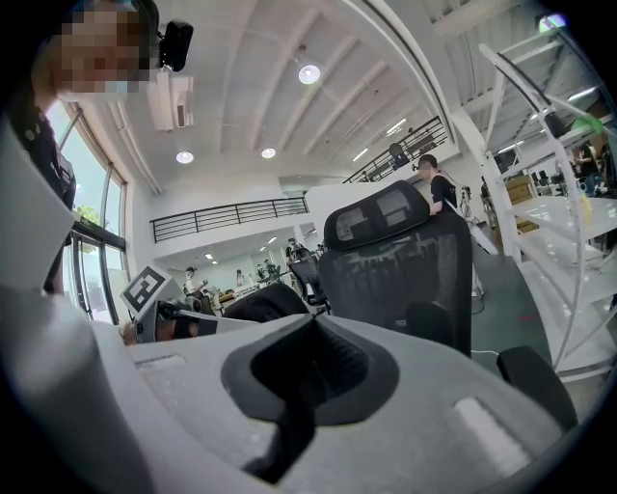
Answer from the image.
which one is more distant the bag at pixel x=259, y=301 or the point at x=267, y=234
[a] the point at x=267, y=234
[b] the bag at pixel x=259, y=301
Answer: a
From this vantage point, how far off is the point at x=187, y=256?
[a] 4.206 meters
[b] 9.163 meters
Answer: a
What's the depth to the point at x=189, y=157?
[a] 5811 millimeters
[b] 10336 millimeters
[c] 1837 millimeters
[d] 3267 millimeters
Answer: d
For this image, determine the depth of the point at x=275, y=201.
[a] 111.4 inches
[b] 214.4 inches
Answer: b
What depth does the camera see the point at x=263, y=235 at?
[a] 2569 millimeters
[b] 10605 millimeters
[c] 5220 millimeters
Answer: c
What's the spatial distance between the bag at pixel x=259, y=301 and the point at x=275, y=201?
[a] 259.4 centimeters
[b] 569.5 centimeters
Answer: b
